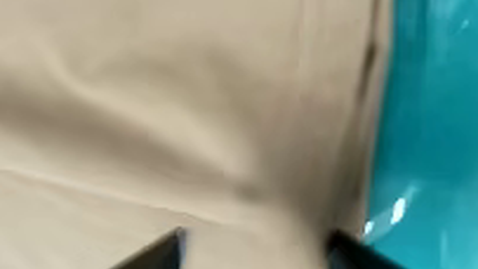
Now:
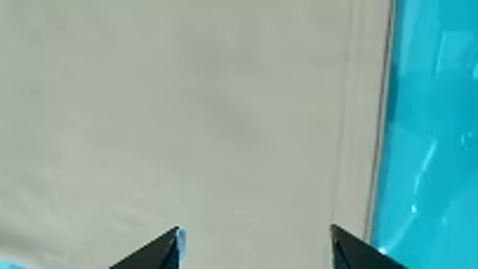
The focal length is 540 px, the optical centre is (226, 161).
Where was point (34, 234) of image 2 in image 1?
out of view
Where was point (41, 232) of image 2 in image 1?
out of view
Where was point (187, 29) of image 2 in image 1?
out of view
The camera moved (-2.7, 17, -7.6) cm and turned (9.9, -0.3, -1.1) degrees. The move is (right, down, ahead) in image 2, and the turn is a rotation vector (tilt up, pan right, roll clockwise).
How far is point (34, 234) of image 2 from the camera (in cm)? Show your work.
Same point in image 1: out of view, so can't triangulate
Depth by eye ≈ 39.6 cm
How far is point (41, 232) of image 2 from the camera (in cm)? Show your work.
Same point in image 1: out of view, so can't triangulate
Depth by eye ≈ 39.3 cm
